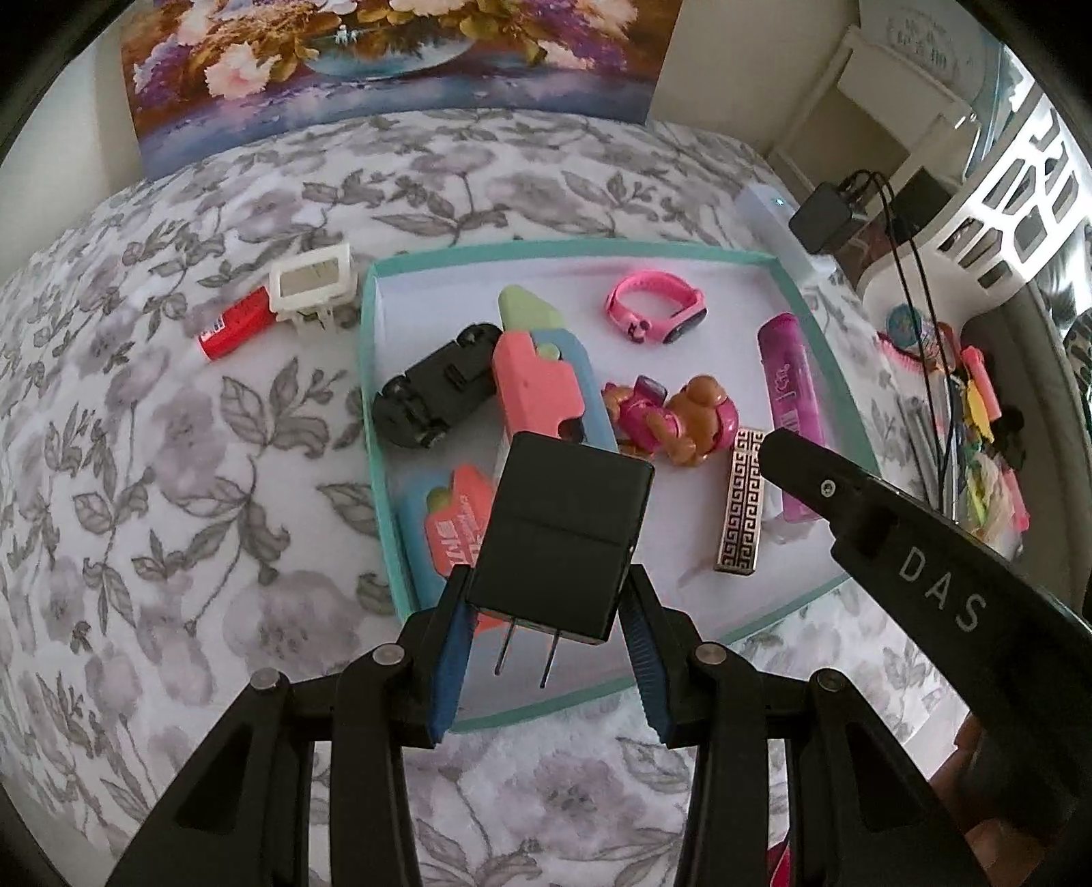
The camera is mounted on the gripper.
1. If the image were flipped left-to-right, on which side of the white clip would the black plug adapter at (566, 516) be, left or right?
Left.
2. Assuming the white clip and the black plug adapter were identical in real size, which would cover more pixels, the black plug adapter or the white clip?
The black plug adapter.
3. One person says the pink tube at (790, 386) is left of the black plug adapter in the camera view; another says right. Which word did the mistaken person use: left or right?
Left.
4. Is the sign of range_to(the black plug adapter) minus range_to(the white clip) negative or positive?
Negative.
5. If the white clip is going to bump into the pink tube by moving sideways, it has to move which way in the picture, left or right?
Right.
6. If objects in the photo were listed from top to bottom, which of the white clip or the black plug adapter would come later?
The black plug adapter.
